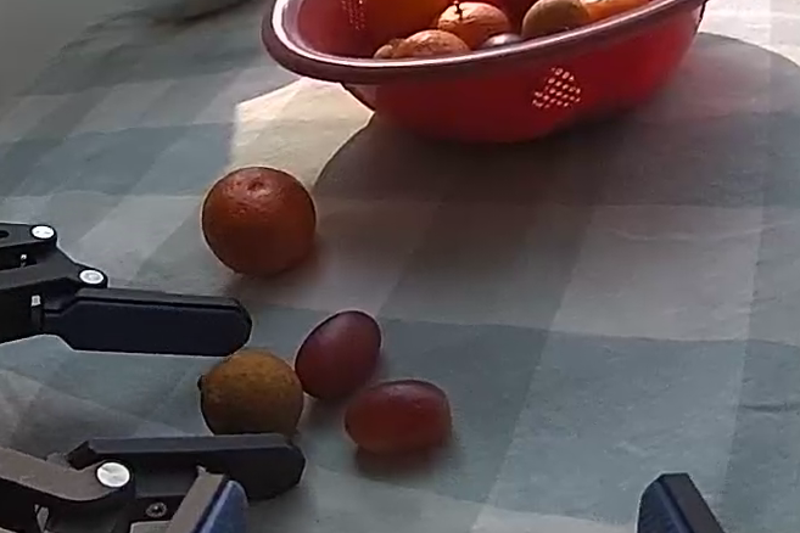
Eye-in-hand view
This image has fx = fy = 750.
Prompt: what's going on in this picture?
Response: black gripper jaws are reaching around a small round fruit on a checked tablecloth, with other fruit nearby and a red colander behind.

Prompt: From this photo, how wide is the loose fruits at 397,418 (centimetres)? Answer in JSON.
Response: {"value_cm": 1.8}

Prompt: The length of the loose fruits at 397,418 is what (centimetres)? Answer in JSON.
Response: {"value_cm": 2.6}

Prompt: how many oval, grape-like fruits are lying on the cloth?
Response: two

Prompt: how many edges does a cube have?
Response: twelve edges

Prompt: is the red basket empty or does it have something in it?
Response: it's got some fruit in it.

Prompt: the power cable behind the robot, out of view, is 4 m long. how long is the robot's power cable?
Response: it's 4 m long.

